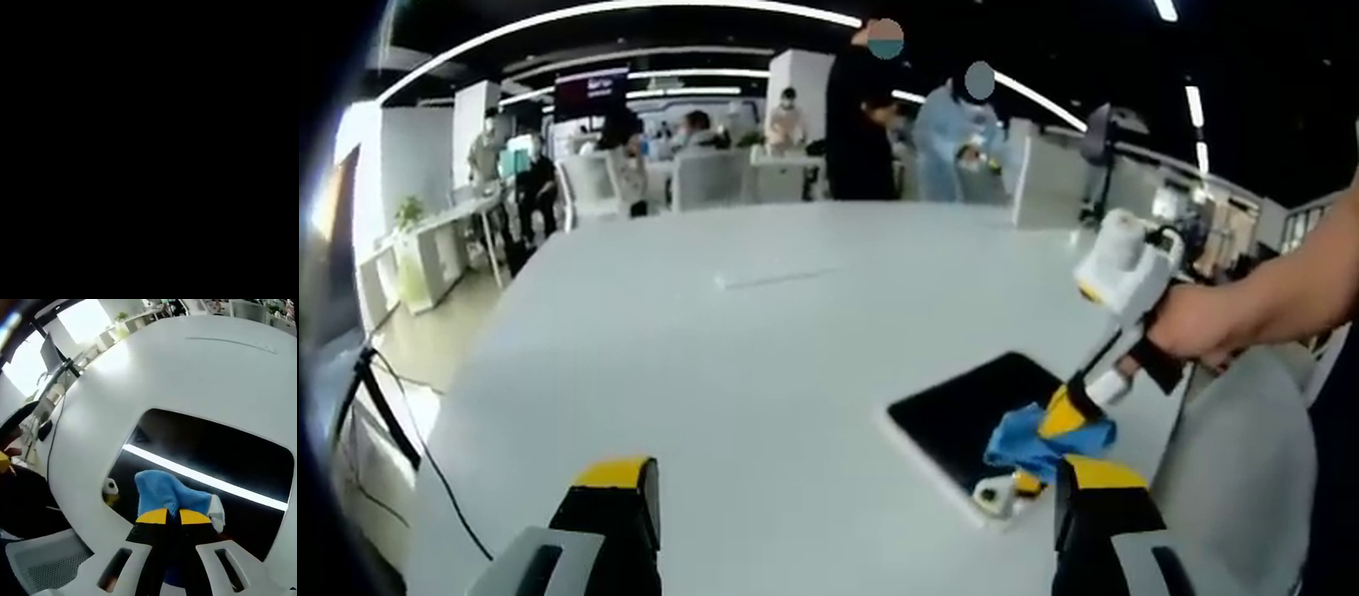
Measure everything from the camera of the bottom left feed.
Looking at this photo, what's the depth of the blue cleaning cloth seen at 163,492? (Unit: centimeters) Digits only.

11.6

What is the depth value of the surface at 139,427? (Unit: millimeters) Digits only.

197

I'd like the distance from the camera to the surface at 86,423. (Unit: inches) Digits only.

10.9

